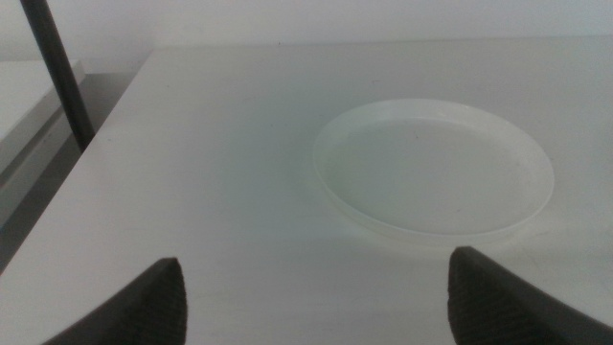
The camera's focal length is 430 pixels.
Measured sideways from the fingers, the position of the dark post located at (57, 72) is 22 cm left.
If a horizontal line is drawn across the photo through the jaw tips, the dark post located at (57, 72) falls above it.
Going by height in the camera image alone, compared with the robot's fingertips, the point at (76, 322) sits lower.
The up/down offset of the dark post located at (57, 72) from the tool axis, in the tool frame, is 2 cm up.
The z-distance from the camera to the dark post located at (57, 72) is 38 cm.
